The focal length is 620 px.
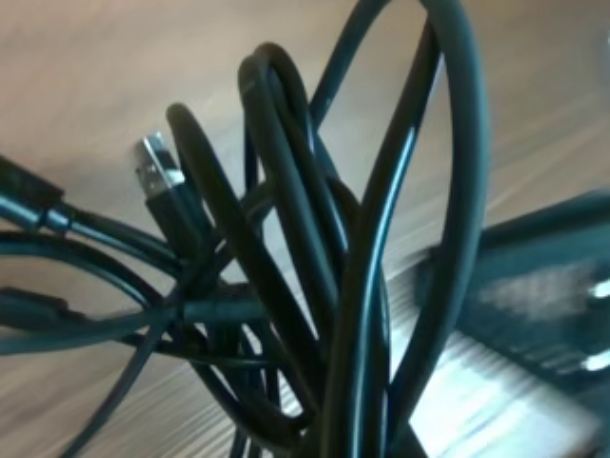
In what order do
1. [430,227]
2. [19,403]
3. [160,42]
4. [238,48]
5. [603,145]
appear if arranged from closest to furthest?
1. [19,403]
2. [160,42]
3. [238,48]
4. [430,227]
5. [603,145]

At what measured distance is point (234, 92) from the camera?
302mm

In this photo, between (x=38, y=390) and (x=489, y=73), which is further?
(x=489, y=73)

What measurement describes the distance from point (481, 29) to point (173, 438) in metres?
0.330

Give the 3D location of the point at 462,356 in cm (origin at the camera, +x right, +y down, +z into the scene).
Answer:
(10.1, 8.1, 38.6)

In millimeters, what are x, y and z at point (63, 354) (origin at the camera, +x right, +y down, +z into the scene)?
(-92, 48, 247)

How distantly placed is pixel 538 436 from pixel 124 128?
350 millimetres

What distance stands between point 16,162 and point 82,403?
0.096 meters

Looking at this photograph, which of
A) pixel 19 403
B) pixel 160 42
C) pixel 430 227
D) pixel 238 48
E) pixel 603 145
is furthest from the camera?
pixel 603 145

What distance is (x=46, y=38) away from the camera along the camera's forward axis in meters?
0.252

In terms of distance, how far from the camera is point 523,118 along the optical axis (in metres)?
0.447

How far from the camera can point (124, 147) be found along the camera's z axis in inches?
10.54

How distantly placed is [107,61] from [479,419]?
0.303 meters

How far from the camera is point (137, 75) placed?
0.274 m

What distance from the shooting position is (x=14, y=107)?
0.801 feet

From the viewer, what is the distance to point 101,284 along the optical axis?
0.843 ft

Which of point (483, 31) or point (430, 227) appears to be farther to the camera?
point (483, 31)

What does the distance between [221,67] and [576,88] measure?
335mm

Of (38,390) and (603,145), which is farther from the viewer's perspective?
(603,145)

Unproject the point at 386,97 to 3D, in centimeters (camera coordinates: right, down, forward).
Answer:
(4.9, -7.7, 36.2)

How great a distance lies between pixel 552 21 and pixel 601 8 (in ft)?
0.310

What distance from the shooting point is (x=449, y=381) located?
377 mm

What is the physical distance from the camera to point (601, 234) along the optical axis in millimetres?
153
